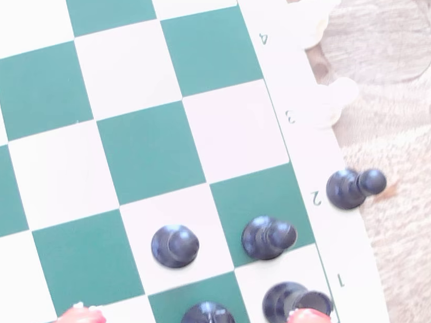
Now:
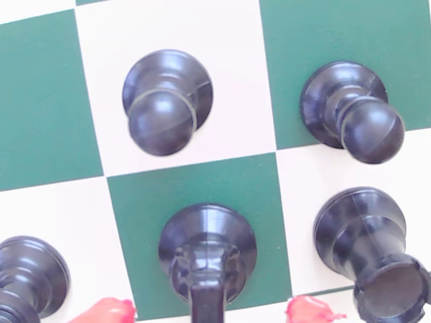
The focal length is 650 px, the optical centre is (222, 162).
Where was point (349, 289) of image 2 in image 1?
out of view
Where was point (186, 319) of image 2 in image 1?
out of view
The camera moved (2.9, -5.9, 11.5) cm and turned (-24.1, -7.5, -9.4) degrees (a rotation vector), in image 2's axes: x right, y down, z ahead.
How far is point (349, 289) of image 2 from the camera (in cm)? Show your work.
Same point in image 1: out of view, so can't triangulate
Depth by eye ≈ 14.7 cm
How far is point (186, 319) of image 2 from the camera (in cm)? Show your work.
Same point in image 1: out of view, so can't triangulate
Depth by eye ≈ 14.7 cm
